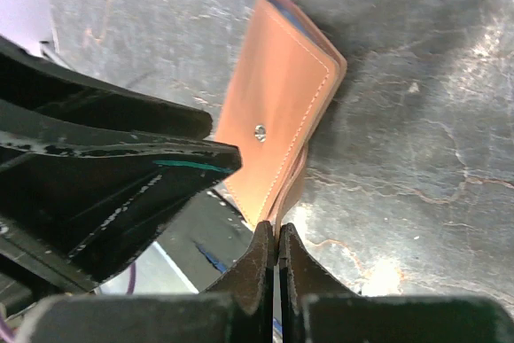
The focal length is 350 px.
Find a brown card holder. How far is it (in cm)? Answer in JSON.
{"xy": [290, 71], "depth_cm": 15.2}
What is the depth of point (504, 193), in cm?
12.9
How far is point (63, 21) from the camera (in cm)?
44.9
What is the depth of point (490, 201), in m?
0.133
